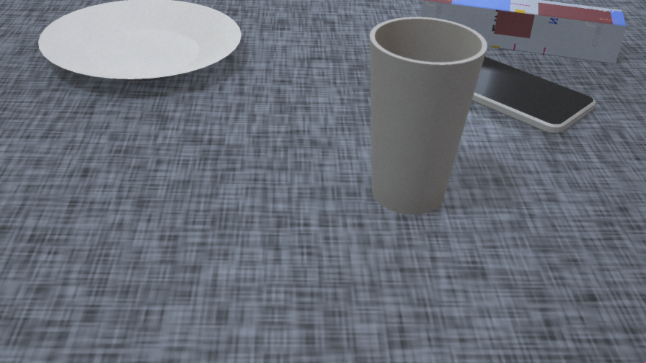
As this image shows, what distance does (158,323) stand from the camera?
39.4cm

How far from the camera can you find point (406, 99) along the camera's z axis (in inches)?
16.93

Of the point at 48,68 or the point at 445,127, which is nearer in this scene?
the point at 445,127

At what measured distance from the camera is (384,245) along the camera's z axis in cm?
45.6

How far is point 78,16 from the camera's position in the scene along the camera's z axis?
0.69 metres

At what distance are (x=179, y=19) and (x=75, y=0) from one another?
13.8 cm

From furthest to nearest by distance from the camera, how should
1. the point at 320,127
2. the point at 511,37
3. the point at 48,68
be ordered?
the point at 511,37 > the point at 48,68 > the point at 320,127

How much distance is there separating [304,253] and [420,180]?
0.288ft

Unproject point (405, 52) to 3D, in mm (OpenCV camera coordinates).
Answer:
(53, -83, 477)

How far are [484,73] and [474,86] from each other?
21.9 centimetres

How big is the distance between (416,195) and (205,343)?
169 mm

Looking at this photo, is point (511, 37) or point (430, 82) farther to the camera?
point (511, 37)

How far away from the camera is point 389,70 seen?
426 mm

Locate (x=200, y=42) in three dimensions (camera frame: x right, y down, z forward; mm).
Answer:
(-114, -129, 683)

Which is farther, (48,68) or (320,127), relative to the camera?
(48,68)

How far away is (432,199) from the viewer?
18.89 inches

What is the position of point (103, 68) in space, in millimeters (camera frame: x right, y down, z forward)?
(-188, -97, 631)

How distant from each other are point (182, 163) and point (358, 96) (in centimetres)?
17.1

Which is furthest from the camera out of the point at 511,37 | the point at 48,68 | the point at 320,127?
the point at 511,37

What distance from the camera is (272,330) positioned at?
0.39 m

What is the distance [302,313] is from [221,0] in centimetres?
47.6

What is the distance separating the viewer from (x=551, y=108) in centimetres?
59.8

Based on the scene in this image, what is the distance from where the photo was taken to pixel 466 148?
21.93 inches
